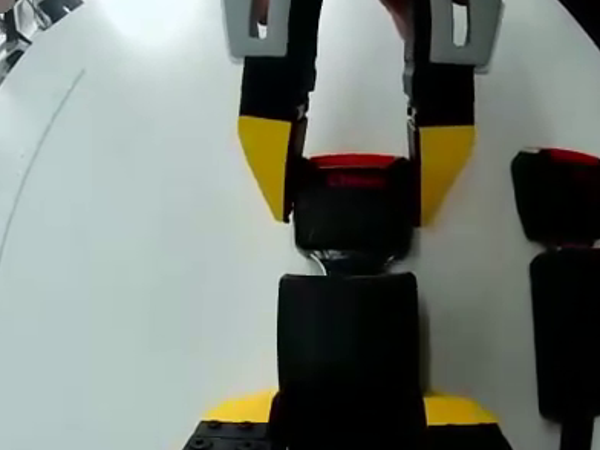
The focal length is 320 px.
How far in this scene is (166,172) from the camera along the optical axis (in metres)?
0.183

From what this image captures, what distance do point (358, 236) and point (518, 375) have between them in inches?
3.71

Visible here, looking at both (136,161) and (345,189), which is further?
(136,161)

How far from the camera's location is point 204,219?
6.44 inches

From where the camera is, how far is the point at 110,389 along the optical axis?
138 millimetres

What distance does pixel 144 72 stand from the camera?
0.237 m

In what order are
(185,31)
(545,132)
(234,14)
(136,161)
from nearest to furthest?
(234,14)
(545,132)
(136,161)
(185,31)

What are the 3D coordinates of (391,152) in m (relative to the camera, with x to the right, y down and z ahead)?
(0.046, -0.038, 0.158)

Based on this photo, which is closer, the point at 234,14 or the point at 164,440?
the point at 234,14

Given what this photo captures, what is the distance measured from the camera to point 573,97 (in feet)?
0.499

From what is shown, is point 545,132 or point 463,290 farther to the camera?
point 545,132

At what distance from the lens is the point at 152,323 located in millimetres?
147

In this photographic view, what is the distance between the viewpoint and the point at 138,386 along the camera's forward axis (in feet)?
0.446

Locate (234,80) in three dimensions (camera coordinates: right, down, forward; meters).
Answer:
(-0.047, -0.098, 0.203)

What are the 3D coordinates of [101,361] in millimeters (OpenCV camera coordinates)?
(-114, 74, 145)

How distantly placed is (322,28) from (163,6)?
0.761 feet

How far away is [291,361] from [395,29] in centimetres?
22.6

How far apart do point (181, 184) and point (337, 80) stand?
0.368 ft

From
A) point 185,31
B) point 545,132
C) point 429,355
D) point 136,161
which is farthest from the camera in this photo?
point 185,31

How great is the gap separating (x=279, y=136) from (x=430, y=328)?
0.098 meters

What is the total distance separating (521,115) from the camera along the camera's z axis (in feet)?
0.502

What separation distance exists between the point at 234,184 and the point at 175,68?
139 millimetres

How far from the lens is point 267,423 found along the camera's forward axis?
0.080 metres
